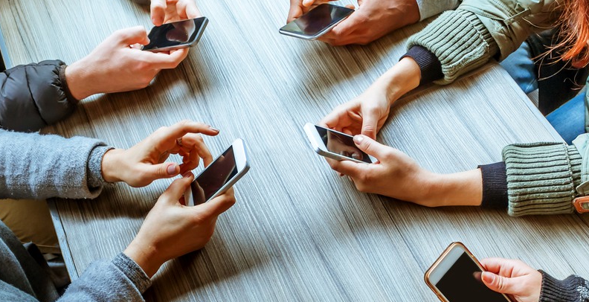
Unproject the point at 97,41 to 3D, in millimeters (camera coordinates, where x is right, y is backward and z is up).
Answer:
(-422, -1083, 235)

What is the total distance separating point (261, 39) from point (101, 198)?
1.45 feet

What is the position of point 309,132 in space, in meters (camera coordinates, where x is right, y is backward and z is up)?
(0.02, -0.82, 0.03)

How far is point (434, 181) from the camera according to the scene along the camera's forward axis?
0.81m

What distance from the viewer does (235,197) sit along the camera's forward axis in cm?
87

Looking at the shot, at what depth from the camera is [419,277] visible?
2.49ft

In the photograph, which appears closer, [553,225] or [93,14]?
[553,225]

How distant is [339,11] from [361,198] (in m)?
0.40

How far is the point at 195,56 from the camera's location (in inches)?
40.9

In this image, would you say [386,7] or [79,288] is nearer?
[79,288]

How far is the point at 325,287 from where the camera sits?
0.77 meters

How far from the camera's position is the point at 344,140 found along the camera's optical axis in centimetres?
86

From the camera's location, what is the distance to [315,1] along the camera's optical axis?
3.49ft

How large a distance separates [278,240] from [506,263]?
1.15 feet

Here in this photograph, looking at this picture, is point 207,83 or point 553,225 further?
point 207,83

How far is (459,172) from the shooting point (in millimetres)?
831

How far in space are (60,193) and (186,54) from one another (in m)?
0.35

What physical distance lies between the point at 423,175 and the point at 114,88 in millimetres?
615

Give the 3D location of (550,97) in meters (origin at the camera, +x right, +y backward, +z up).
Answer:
(0.59, -1.15, 0.12)

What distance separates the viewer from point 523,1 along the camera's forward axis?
96cm

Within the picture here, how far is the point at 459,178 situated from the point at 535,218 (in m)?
0.13
